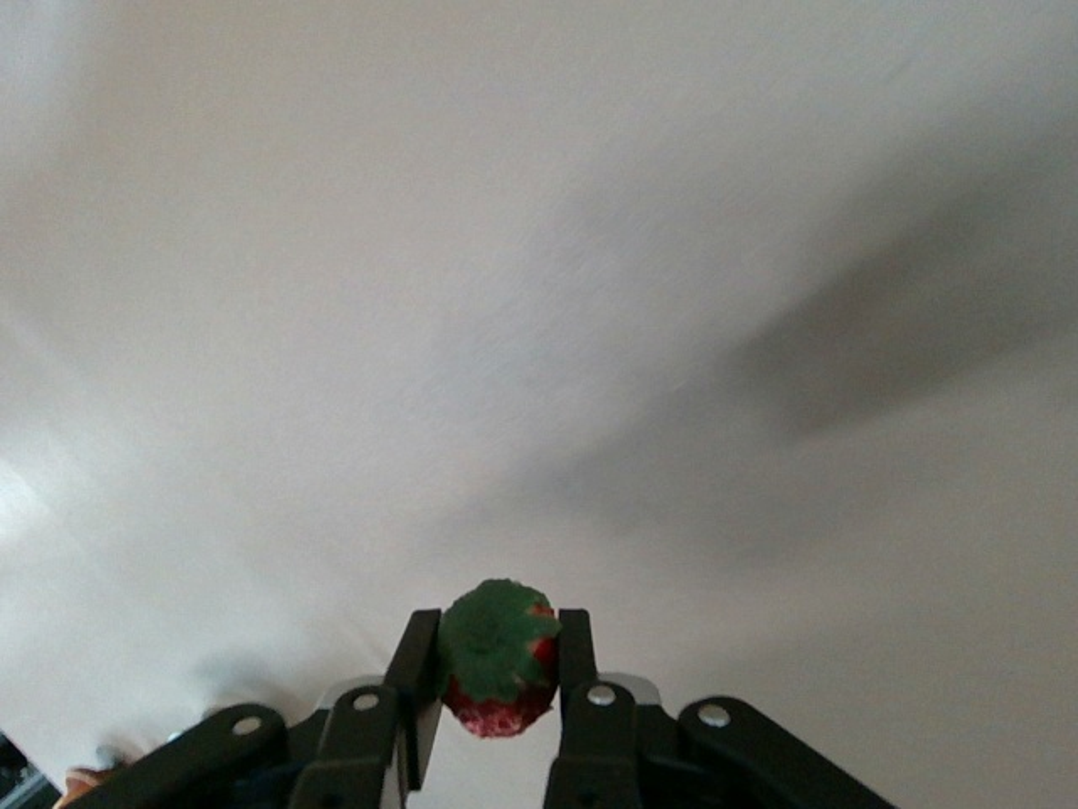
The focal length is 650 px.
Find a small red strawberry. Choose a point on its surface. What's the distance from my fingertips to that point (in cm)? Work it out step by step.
Where the fingertips would meet: at (500, 644), depth ≈ 16.4 cm
Small red strawberry: at (499, 631), depth ≈ 13.2 cm
Forward = object depth − fingertip depth = 13.2 − 16.4 = -3.2 cm
Right of the fingertips ≈ 0.2 cm
Down from the fingertips ≈ -1.4 cm
Distance = √(forward² + right² + down²) = √((-3.2)² + 0.2² + (-1.4)²) = 3.5 cm
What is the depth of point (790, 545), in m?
0.226
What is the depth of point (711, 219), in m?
0.190
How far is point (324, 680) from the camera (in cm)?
43.4
